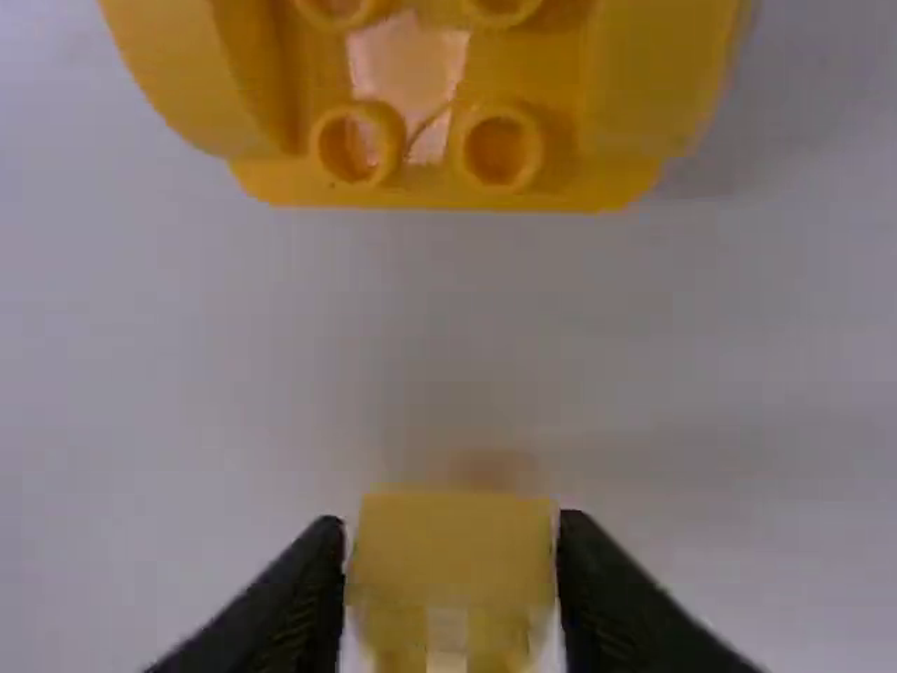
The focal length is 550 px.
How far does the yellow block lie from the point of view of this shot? Approx. 8.5 cm
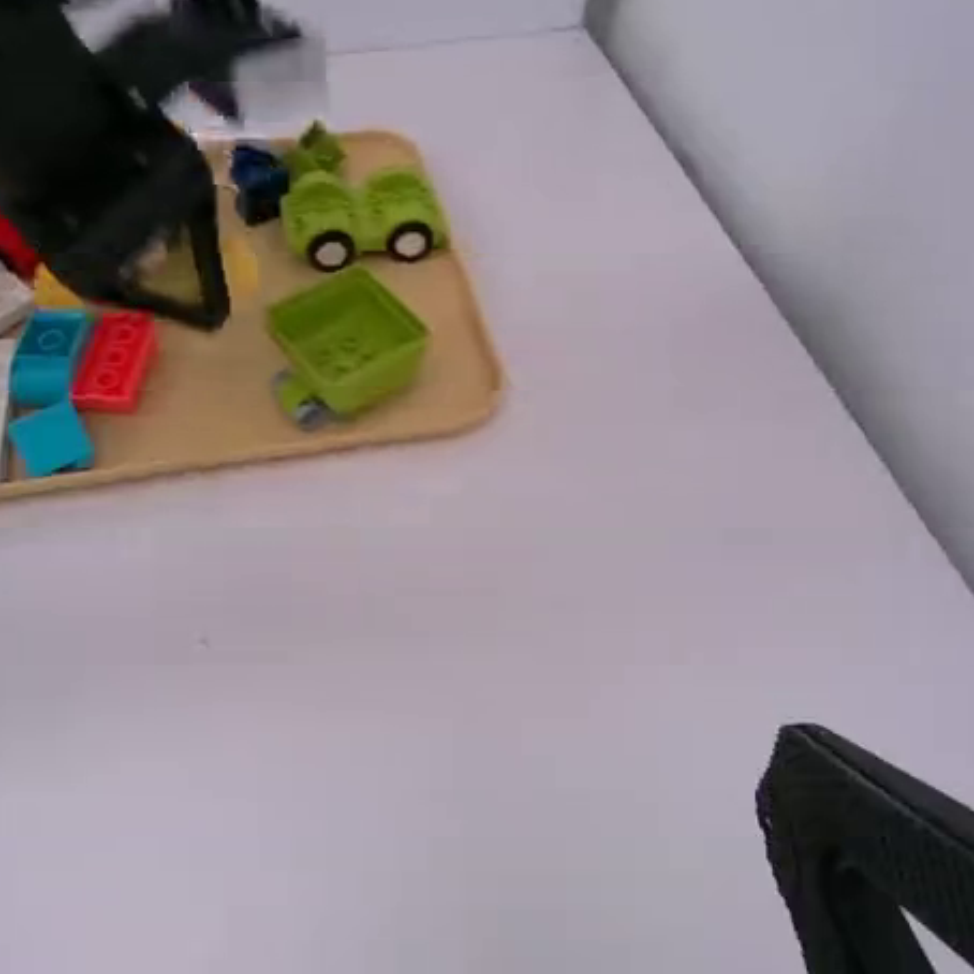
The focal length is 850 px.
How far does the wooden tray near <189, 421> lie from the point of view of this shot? Approx. 44.0 cm
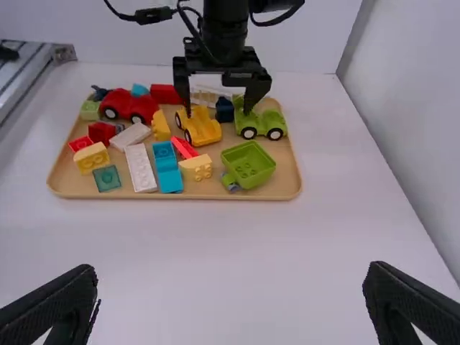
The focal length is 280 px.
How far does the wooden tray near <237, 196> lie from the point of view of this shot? Approx. 41.5 cm
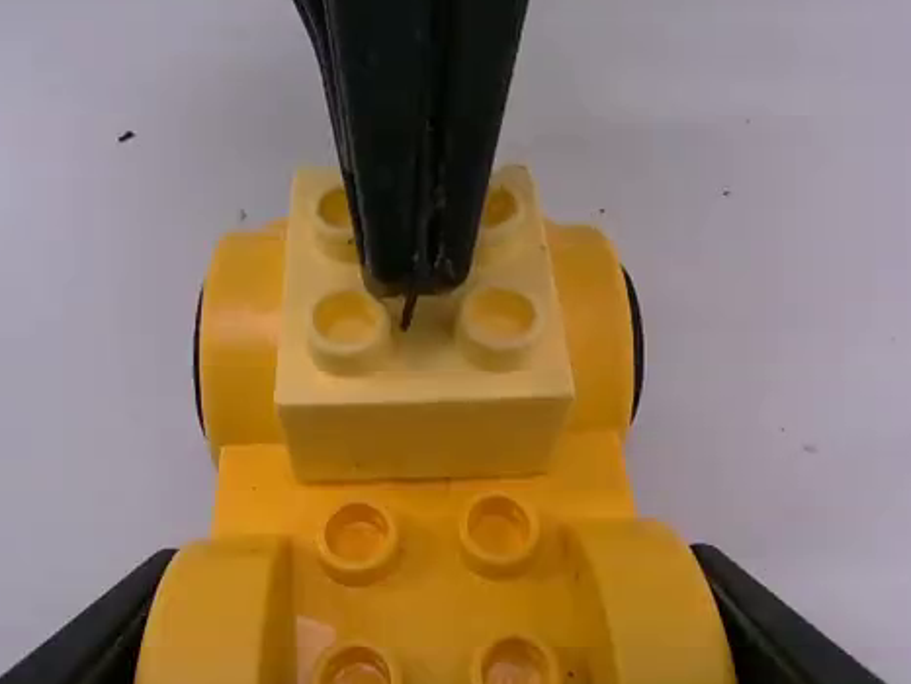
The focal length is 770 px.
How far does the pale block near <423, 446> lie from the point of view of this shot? Approx. 8.8 cm
